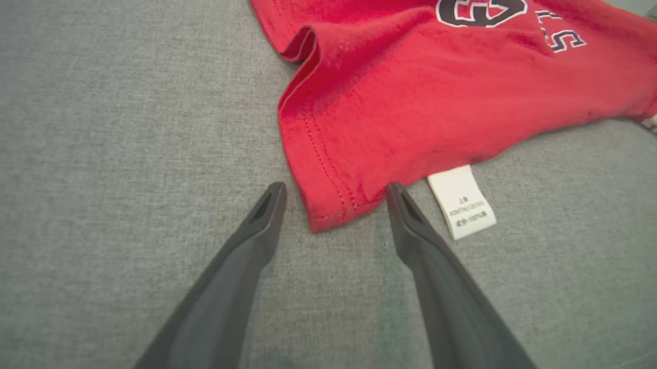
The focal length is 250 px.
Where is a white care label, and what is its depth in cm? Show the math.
Location: (462, 202)
Edges: (448, 170), (476, 232)
Apparent size = √((476 - 448)² + (232 - 170)²) = 68 px
True size ≈ 3.2 cm
Depth = focal length · true size / apparent size = 250 · 3.2 / 68 = 11.8 cm
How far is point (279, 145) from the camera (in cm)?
11.4
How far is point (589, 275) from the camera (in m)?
0.119
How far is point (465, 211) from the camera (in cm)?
11.6
